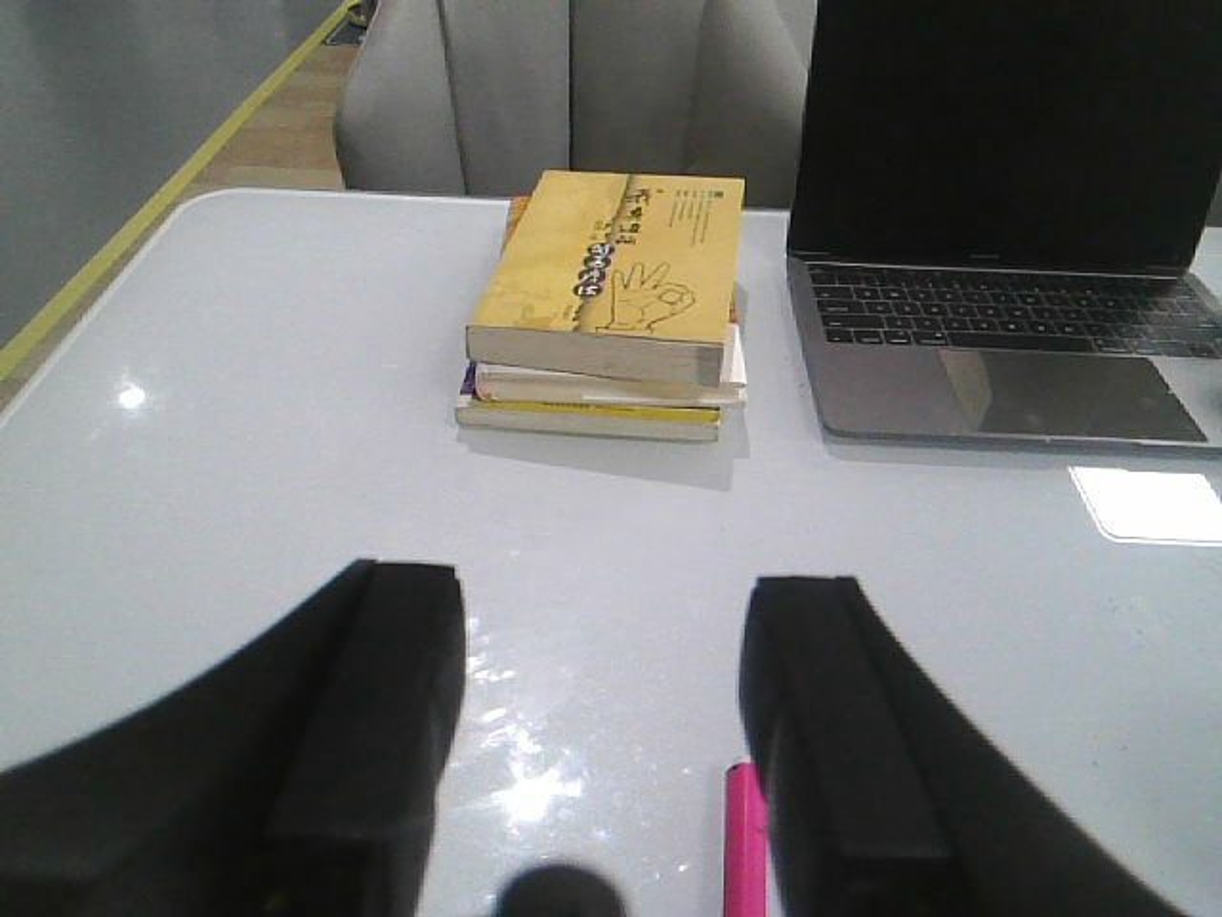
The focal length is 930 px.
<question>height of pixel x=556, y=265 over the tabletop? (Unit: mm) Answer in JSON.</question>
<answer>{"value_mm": 65}</answer>
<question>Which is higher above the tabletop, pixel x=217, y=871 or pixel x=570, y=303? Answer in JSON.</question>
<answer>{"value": "pixel x=217, y=871"}</answer>
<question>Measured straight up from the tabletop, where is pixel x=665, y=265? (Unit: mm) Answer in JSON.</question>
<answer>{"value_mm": 68}</answer>
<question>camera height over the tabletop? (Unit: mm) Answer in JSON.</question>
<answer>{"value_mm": 351}</answer>
